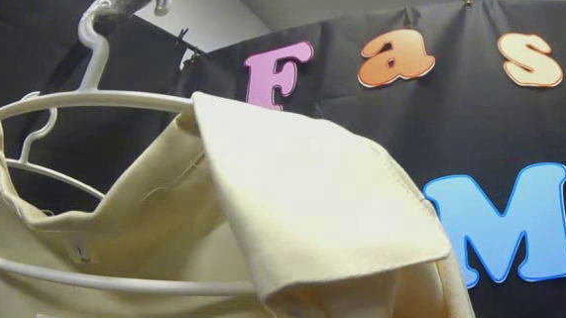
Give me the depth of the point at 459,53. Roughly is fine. Close to 77 cm.
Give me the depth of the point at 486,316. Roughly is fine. Close to 49 cm.
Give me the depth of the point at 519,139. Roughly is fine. Close to 59 cm.
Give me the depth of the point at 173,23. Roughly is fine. Close to 175 cm.
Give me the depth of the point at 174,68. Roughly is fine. Close to 125 cm.
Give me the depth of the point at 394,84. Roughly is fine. Close to 82 cm.
